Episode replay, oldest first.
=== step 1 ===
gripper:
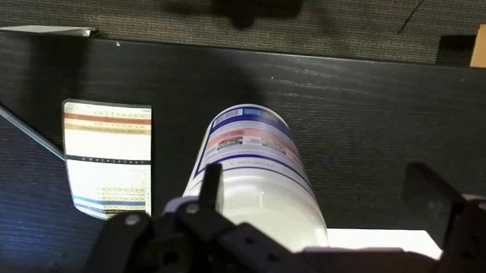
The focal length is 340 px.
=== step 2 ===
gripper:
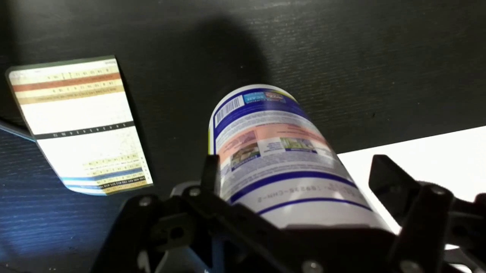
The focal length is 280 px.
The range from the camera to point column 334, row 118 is 0.32 meters.
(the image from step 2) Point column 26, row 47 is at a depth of 0.25 meters.
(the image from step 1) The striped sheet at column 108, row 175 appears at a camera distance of 0.42 meters.
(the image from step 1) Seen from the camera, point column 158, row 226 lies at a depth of 0.11 meters.
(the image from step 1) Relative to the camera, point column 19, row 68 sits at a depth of 0.38 meters.
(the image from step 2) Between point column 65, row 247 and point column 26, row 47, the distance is 0.26 meters.
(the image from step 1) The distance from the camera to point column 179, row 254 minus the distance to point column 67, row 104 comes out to -0.28 meters.
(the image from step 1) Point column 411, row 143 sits 0.40 meters from the camera.
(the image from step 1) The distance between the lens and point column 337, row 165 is 0.41 meters.
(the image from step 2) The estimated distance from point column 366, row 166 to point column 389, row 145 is 0.04 meters.
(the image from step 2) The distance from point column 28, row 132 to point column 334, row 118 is 0.32 meters.
